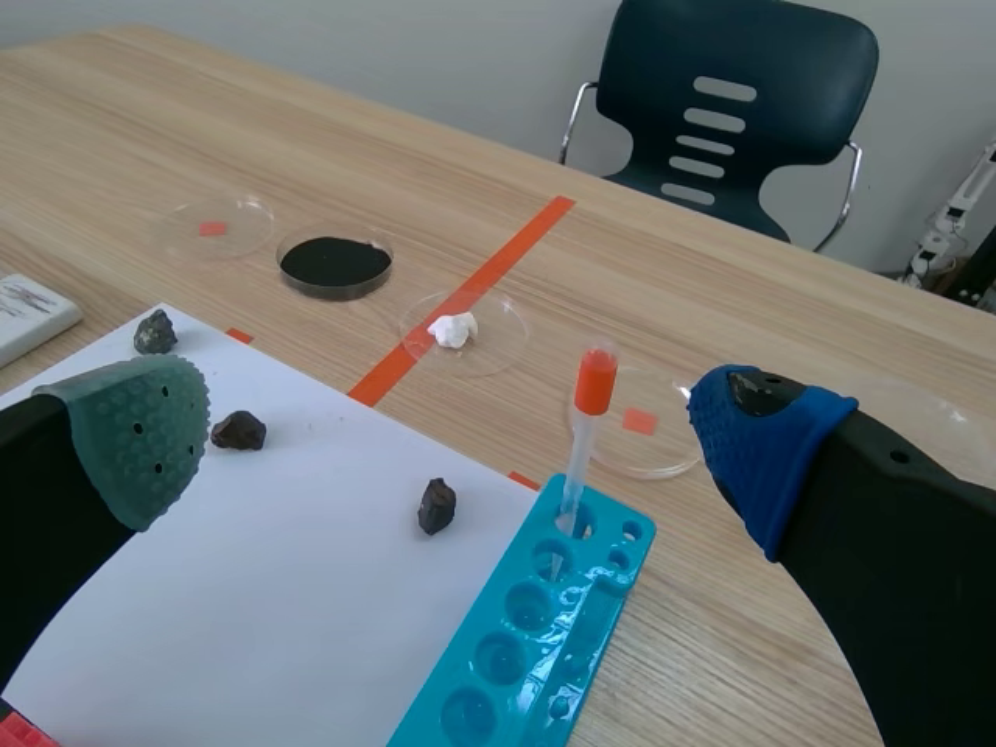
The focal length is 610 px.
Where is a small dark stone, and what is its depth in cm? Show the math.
Location: (438, 509)
Endpoints: (429, 534), (444, 483)
Size in pixels = √((444 − 429)² + (534 − 483)²) = 53 px
Actual size ≈ 2.7 cm
Distance from the camera = focal length × actual size / size in pixels = 610 × 2.7 / 53 = 31.1 cm
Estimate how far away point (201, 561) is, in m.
0.30
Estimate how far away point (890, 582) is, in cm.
7.4
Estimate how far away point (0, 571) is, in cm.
7.3
